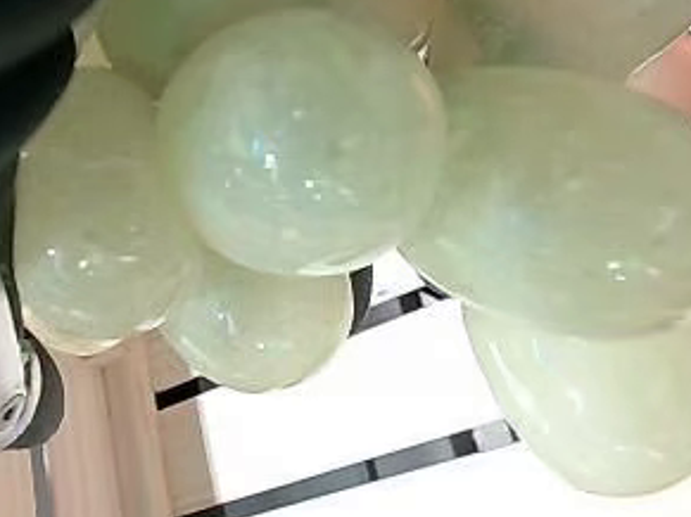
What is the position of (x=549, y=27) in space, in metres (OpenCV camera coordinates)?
(0.025, -0.029, 0.097)

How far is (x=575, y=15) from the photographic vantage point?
0.095 m

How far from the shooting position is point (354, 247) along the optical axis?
0.077m

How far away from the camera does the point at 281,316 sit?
0.093m

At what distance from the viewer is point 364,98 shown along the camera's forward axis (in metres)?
0.072

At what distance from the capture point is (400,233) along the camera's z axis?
0.078 meters

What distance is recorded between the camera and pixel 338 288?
0.295 ft

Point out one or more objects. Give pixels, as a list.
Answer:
- grapes (345, 124)

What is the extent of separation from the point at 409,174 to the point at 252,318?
3.1 cm

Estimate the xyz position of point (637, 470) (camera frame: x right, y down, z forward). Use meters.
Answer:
(0.035, 0.025, 0.093)

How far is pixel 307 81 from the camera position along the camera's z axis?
0.071 m

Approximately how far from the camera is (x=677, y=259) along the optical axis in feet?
0.265

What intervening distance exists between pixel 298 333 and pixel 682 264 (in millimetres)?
44

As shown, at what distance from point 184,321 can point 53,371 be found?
0.74 inches
